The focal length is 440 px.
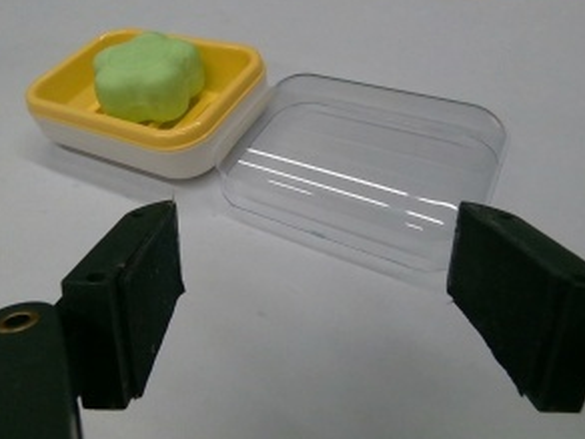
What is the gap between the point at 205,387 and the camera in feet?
0.539

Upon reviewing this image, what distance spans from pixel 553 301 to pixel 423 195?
0.149m

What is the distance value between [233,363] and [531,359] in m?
0.118

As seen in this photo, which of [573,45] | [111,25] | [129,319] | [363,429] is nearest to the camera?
[129,319]

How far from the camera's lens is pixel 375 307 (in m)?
0.180

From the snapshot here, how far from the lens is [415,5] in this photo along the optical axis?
1.140 feet

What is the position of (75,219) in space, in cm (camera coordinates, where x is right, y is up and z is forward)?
(-11.6, 0.0, 22.9)

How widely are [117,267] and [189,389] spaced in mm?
111

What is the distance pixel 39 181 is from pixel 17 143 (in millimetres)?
50

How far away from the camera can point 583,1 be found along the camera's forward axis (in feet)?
1.073

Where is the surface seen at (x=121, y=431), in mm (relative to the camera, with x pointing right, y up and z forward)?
(-62, -77, 157)

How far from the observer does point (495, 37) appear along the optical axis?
0.305 meters

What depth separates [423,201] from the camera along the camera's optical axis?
21.4 centimetres

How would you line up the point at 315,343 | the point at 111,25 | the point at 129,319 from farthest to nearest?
the point at 111,25, the point at 315,343, the point at 129,319

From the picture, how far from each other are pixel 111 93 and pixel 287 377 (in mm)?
175

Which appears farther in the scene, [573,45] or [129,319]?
[573,45]

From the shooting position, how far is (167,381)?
16.7 cm

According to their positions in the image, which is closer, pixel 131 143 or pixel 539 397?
pixel 539 397

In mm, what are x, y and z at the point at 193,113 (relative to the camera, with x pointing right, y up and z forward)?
(-61, 65, 264)

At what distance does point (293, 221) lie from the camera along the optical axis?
0.700ft

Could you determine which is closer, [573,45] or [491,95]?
[491,95]

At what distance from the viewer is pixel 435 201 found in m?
0.213

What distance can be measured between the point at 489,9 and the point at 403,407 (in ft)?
1.013
